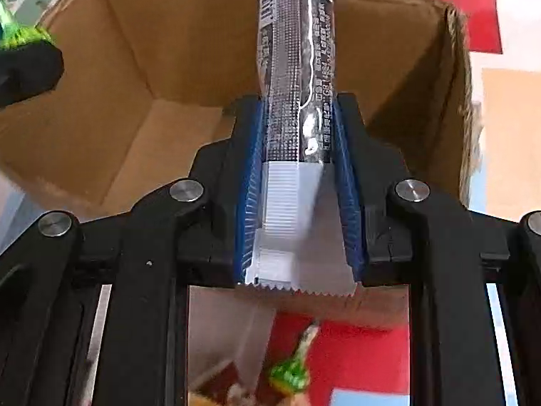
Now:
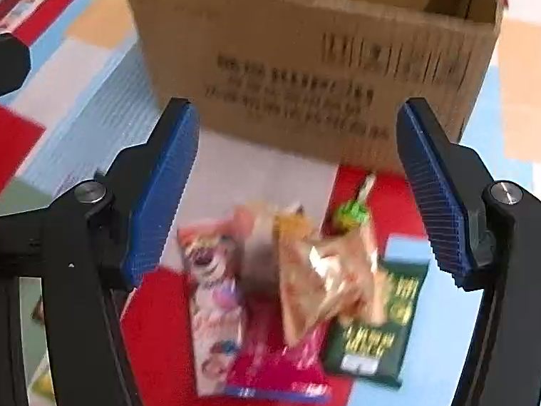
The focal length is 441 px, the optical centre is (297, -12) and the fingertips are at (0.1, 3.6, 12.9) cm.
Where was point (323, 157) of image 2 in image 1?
[258, 300]
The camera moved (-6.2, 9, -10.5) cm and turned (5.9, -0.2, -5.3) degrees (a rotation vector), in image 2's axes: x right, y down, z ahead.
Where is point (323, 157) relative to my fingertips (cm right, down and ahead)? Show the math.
Same point in image 1: (258, 300)
Lens distortion: too large to triangulate
Depth ≈ 30.6 cm
Right of the camera ≈ 1.9 cm
Down from the camera ≈ 12.3 cm
From the fingertips = (right, down, depth) − fingertips = (1.9, 12.3, 30.6) − (0.1, 3.6, 12.9) = (1.8, 8.7, 17.7) cm
Between the fingers? no
